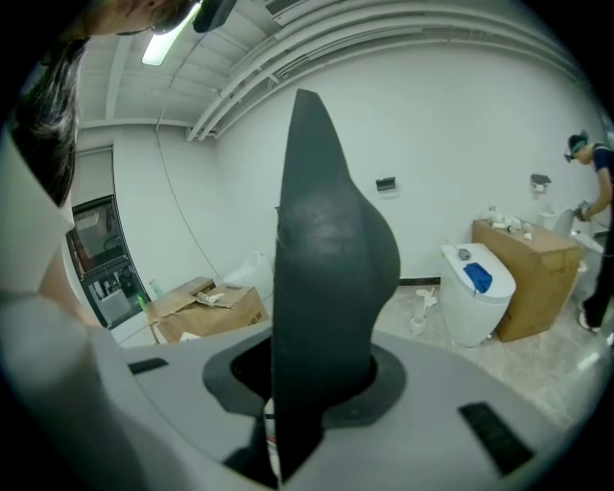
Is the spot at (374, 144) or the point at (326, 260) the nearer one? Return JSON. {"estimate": "point at (326, 260)"}
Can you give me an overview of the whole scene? A grey device with a tall dark piece standing up from it fills the foreground, and part of someone's head and dark hair shows at the upper left. Behind it is a white room with exposed pipes along the ceiling, cardboard boxes on the left and right, and a white fixture with a blue item on top. At the far right, a person wearing something on their head leans toward their work.
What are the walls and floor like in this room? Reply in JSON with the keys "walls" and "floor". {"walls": "plain white", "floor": "light-coloured and shiny"}
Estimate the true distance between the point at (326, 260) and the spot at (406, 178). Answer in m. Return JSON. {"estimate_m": 1.441}
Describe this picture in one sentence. A fisheye view from a gripper shows a tall dark fin-like part in front of a white-walled room with cardboard boxes, white bathroom-style fixtures and a person working at the right.
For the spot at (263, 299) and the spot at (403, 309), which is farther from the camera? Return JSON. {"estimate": "spot at (263, 299)"}
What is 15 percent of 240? 15 percent of 240 is 36.
